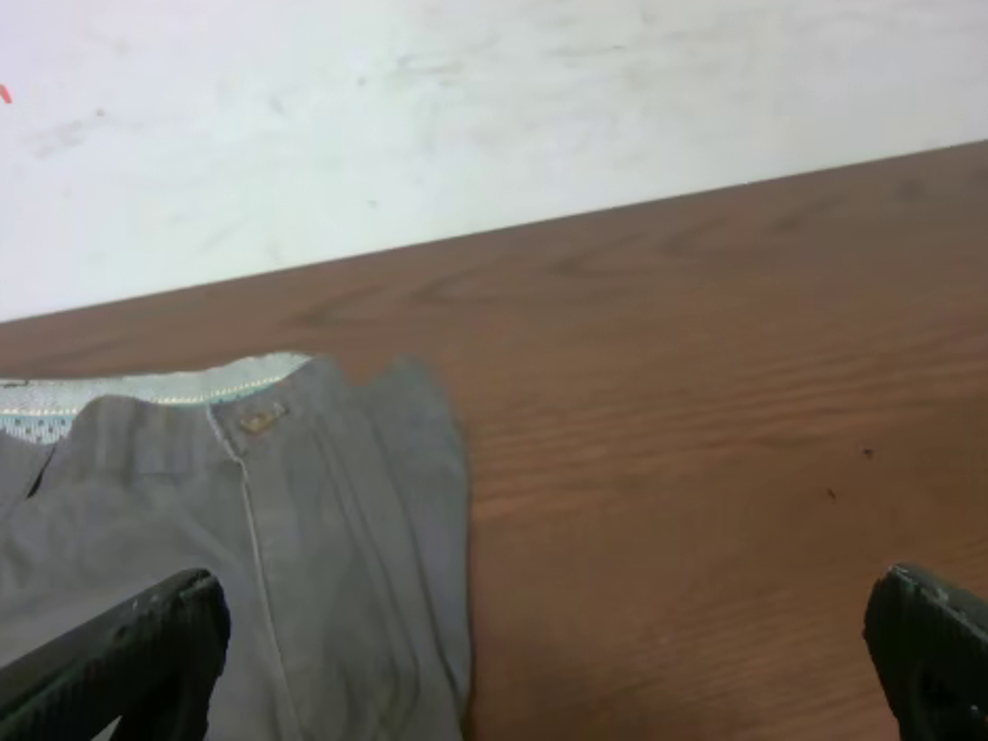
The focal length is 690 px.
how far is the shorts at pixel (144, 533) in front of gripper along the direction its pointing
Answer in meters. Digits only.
0.151
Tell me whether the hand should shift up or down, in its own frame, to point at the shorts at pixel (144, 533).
down
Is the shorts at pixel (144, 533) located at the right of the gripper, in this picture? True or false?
False.
